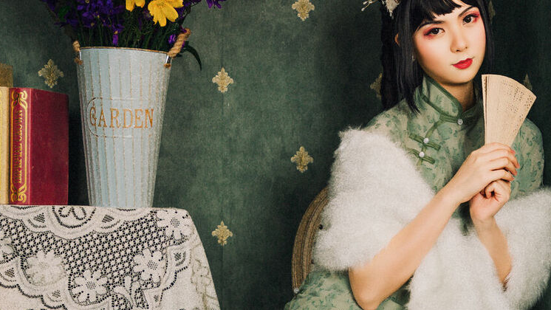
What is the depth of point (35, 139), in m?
2.718
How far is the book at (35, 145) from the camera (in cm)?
274.0
